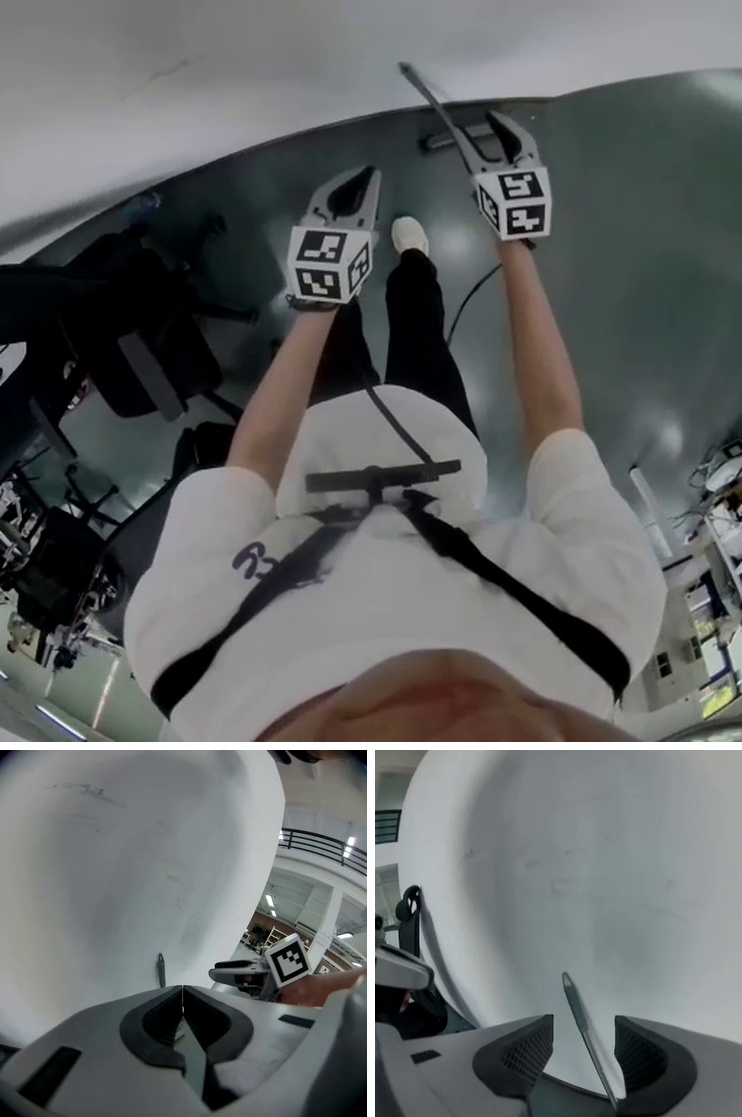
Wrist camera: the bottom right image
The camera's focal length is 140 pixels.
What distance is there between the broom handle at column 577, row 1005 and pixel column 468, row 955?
40.6 centimetres

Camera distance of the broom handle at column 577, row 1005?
23.6 centimetres

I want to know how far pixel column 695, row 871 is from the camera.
10.3 centimetres

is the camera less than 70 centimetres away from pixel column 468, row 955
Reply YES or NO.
YES

